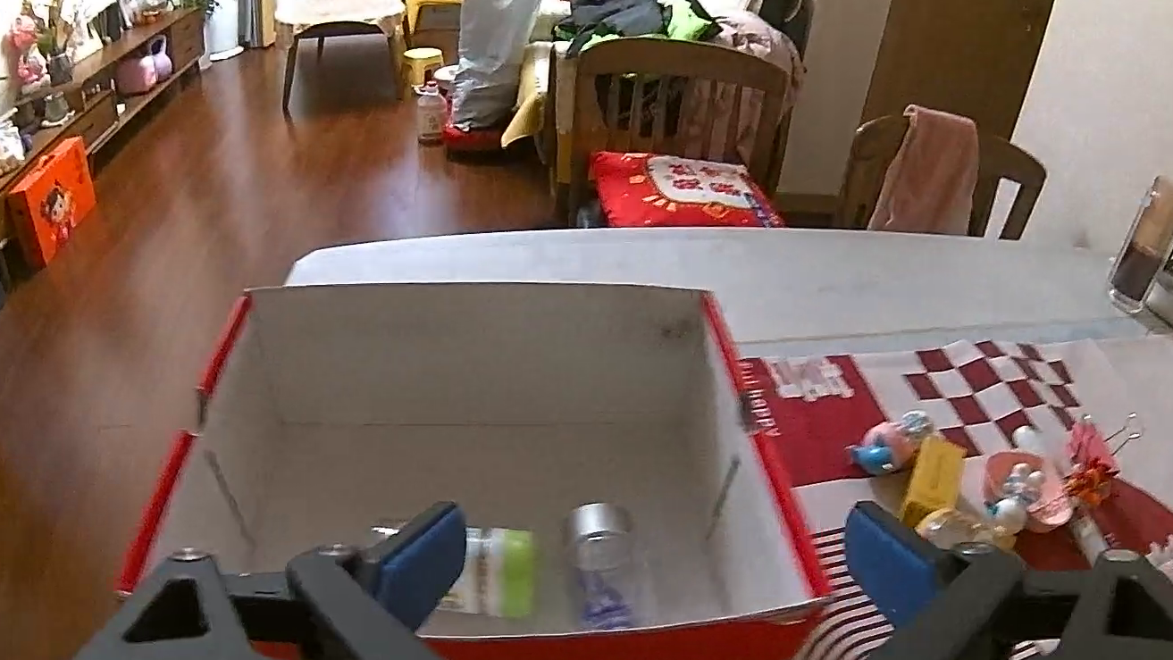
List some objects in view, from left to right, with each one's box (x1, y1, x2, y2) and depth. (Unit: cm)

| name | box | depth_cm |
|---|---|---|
| clear bottle | [415, 80, 449, 146] | 247.4 |
| clear bottle | [566, 504, 651, 631] | 32.7 |
| wooden chair | [568, 38, 789, 220] | 173.9 |
| red cushion | [591, 152, 784, 227] | 118.7 |
| wooden chair | [834, 115, 1047, 239] | 106.7 |
| pink towel | [869, 105, 979, 235] | 112.7 |
| yellow box | [900, 436, 966, 530] | 39.2 |
| pink bowl | [984, 450, 1072, 533] | 40.4 |

